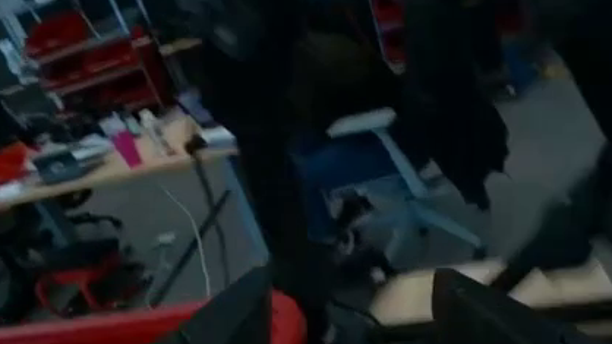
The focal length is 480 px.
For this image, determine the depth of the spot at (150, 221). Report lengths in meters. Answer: 3.520 m
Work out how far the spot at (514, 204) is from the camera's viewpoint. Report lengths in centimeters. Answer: 232.0 cm
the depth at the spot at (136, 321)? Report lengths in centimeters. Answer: 45.2 cm
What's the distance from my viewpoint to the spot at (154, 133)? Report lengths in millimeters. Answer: 1977 mm
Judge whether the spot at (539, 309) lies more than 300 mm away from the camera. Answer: yes
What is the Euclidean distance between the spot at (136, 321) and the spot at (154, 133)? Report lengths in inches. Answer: 63.8 in
